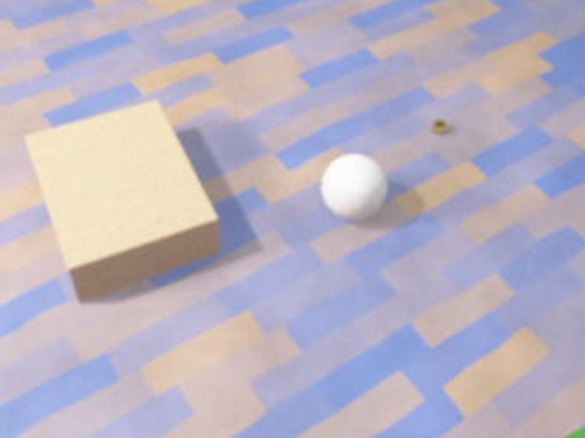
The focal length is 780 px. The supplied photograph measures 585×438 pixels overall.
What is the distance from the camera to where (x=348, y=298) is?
0.539m

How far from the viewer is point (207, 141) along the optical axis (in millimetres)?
634

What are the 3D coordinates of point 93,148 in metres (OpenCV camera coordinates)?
(-0.142, -0.052, 0.575)

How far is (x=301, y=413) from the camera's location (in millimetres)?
487

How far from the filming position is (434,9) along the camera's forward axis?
75.6 cm

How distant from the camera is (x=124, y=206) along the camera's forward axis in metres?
0.540

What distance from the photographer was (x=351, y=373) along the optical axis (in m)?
0.503

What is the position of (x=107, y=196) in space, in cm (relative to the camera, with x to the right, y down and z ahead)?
(-12.5, -1.7, 54.6)

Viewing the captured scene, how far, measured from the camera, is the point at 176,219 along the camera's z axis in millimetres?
533

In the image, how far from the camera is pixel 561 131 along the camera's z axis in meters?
0.645

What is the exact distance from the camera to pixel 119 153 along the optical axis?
22.51 inches

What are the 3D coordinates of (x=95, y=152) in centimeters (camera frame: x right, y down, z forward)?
(-14.1, -4.9, 57.3)
